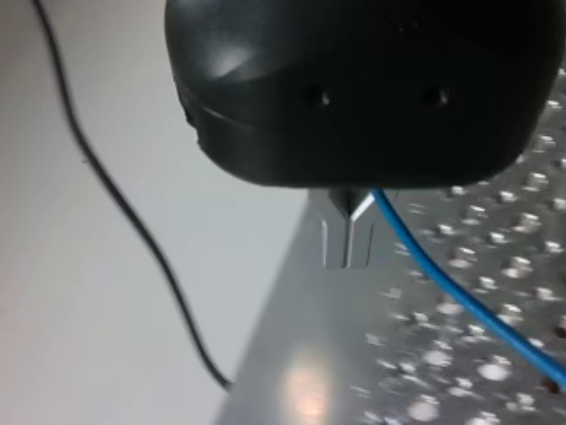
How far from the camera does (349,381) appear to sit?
0.197 meters

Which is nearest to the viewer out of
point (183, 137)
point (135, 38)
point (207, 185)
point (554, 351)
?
point (554, 351)

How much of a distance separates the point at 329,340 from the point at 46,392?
0.131 metres

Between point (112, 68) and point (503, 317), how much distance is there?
0.288 metres

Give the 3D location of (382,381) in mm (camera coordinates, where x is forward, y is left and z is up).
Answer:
(193, -36, -62)

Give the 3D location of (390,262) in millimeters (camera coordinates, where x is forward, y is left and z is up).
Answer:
(218, -44, -21)

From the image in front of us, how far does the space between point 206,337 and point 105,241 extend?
0.277ft

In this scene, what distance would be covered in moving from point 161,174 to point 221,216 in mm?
50

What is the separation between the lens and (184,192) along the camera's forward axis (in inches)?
10.85

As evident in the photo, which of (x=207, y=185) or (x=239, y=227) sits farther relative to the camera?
(x=207, y=185)

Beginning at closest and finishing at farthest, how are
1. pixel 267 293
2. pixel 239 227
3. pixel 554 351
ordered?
pixel 554 351 → pixel 267 293 → pixel 239 227

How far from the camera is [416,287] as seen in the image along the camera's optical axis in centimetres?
20.9

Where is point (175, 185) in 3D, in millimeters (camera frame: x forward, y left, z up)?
(280, 55, 14)

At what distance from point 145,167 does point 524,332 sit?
0.204m

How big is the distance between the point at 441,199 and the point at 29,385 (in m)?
0.201

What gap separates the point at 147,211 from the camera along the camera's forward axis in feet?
0.910

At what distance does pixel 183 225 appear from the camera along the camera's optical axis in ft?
0.869

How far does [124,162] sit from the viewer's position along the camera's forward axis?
0.998 ft

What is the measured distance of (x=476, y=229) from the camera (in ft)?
0.708

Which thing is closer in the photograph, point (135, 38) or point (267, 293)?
point (267, 293)

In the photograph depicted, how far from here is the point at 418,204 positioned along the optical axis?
229 millimetres

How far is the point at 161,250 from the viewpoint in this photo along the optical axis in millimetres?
263

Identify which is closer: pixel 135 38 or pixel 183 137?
pixel 183 137
